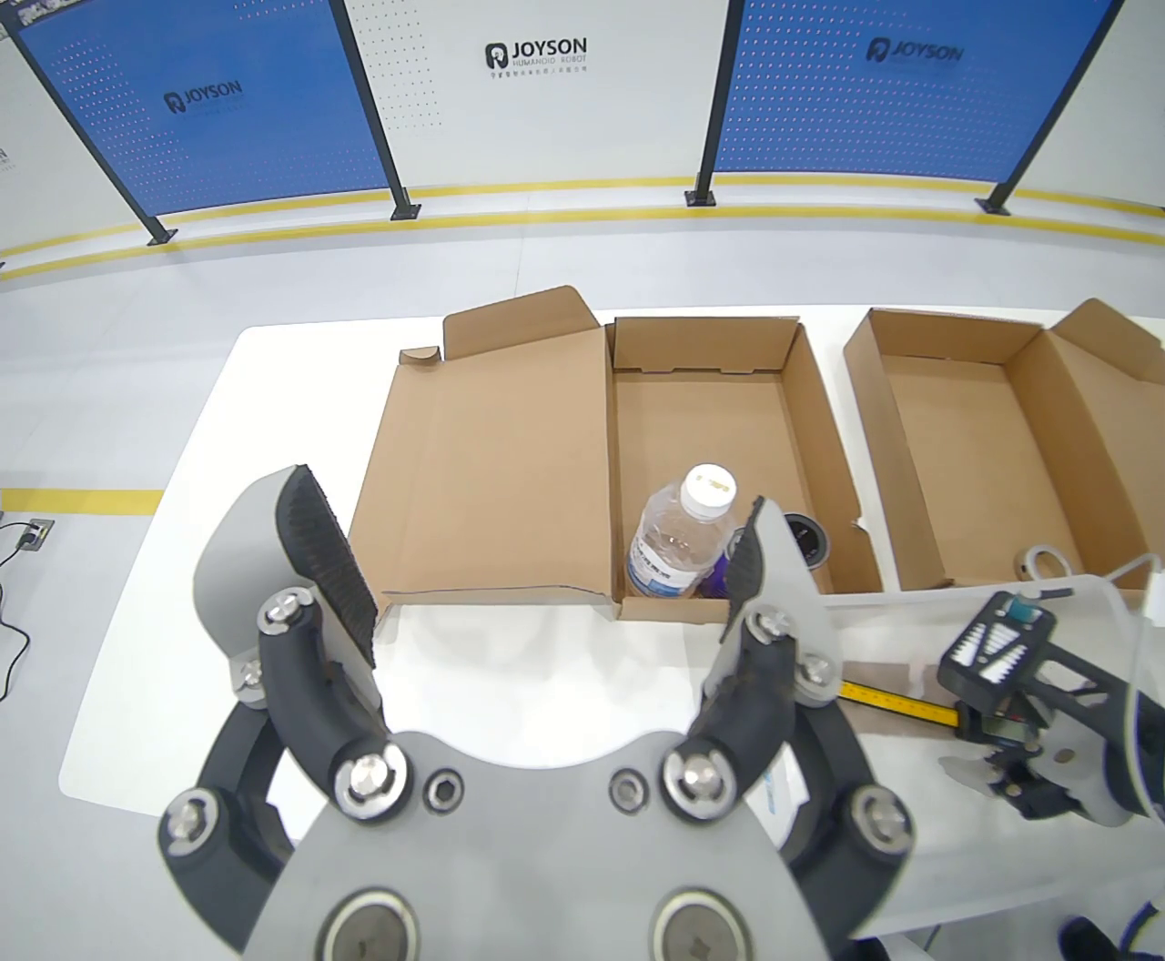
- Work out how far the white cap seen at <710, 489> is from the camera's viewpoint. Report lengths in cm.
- approximately 26 centimetres
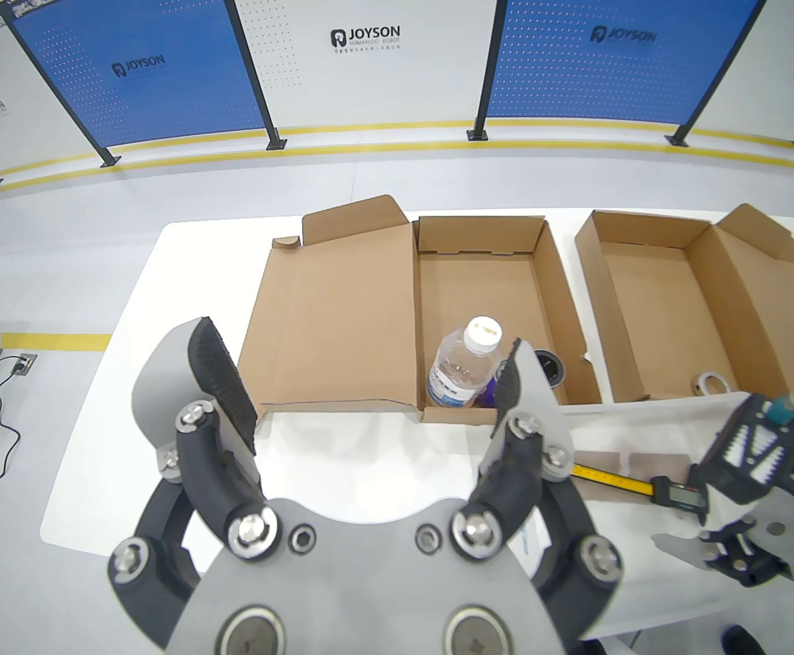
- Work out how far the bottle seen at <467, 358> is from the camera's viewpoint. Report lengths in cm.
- approximately 29 centimetres
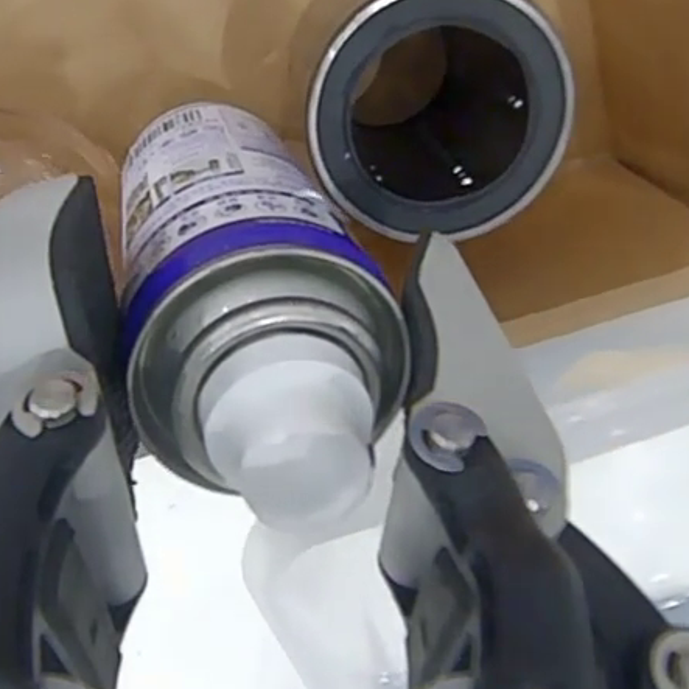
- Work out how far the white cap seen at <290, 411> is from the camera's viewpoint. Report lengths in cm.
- approximately 10 centimetres
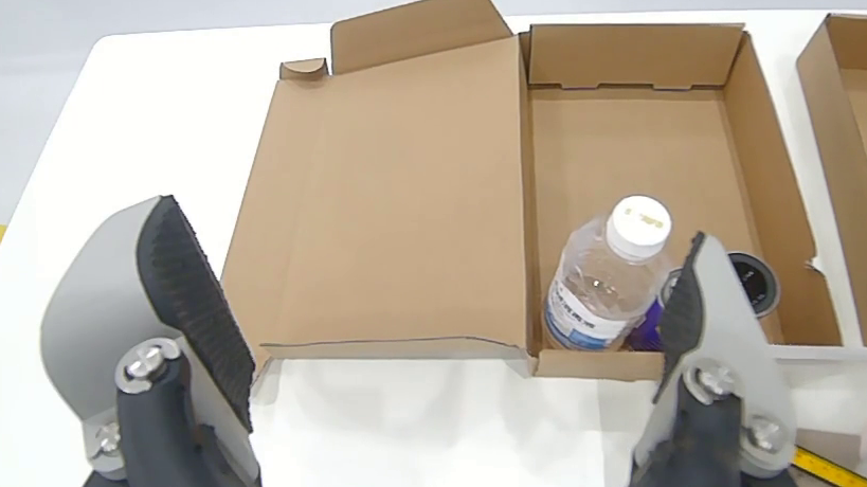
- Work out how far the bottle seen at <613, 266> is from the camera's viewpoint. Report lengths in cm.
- approximately 29 centimetres
